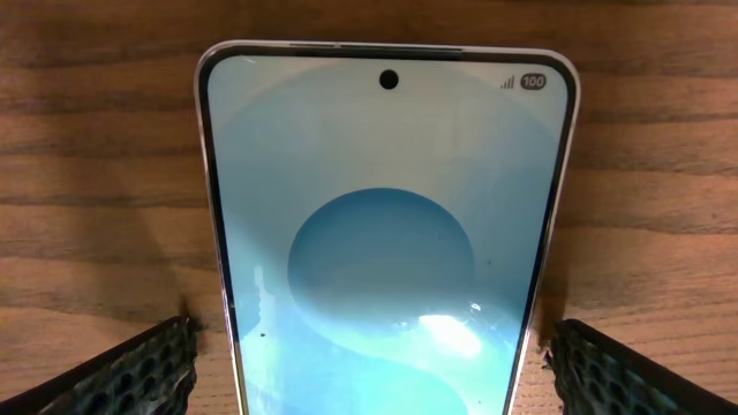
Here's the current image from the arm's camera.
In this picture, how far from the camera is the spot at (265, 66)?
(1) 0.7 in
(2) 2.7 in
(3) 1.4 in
2

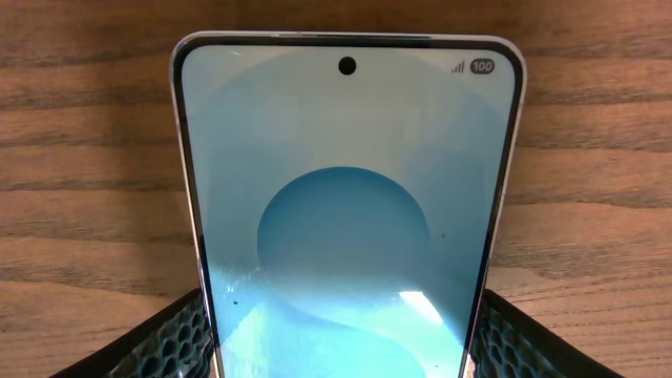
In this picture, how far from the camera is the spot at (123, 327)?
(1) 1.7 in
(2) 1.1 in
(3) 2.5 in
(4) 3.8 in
4

